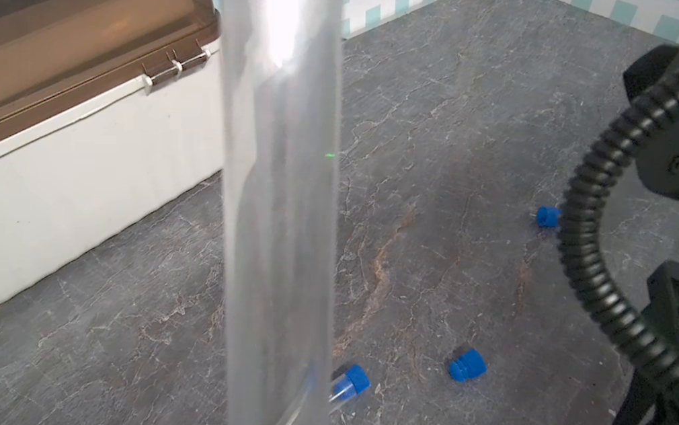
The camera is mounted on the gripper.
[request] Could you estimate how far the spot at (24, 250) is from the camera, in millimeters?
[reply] about 316 millimetres
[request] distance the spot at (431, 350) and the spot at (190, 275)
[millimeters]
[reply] about 195 millimetres
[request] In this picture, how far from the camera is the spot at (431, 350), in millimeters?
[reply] about 331 millimetres
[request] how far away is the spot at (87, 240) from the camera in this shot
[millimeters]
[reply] about 358 millimetres
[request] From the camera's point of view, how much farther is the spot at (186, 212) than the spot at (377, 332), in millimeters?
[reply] about 73 millimetres
